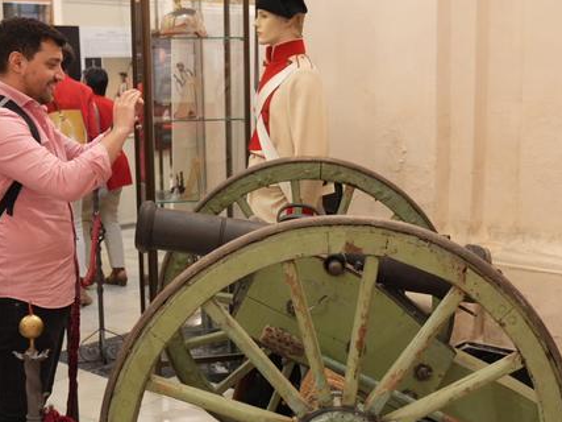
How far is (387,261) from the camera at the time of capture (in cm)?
283

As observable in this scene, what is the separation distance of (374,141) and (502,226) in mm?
730

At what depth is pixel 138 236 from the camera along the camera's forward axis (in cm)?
296

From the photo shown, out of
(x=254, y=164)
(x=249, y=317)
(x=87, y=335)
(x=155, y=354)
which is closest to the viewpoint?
(x=155, y=354)

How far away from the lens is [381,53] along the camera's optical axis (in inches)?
177

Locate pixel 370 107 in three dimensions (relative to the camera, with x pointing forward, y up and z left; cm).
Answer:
(462, 50, -43)

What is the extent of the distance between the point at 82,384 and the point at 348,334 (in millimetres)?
2564

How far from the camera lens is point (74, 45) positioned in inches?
377

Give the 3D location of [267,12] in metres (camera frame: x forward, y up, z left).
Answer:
(4.10, 0.84, 0.06)

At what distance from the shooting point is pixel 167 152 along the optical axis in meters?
5.21

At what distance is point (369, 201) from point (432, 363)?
191 cm

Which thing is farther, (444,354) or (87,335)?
(87,335)

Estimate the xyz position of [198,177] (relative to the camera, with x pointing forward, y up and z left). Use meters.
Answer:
(5.35, 0.19, 0.46)

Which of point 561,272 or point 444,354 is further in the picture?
point 561,272

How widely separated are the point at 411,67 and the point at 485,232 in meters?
0.84

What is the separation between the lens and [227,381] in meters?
3.74

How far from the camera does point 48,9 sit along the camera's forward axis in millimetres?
9746

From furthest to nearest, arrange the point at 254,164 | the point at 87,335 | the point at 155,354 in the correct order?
the point at 87,335
the point at 254,164
the point at 155,354

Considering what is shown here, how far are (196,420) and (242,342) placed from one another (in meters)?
2.02

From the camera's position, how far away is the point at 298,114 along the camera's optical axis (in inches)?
159

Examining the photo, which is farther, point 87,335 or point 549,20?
point 87,335

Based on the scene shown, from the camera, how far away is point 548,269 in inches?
165

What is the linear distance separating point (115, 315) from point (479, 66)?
3193 millimetres
